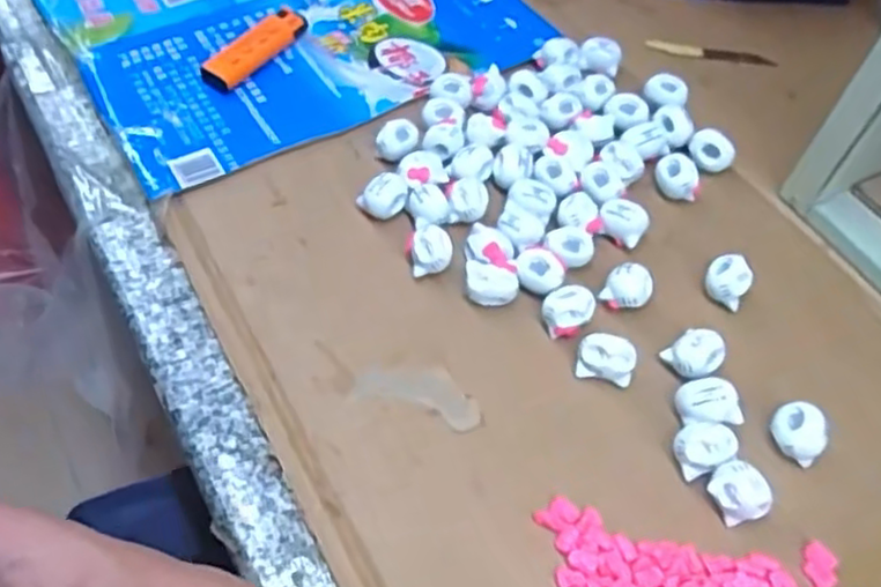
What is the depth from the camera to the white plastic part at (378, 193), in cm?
43.3
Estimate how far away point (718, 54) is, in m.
0.53
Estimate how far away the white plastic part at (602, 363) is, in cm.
37.0
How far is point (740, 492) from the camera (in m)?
0.32
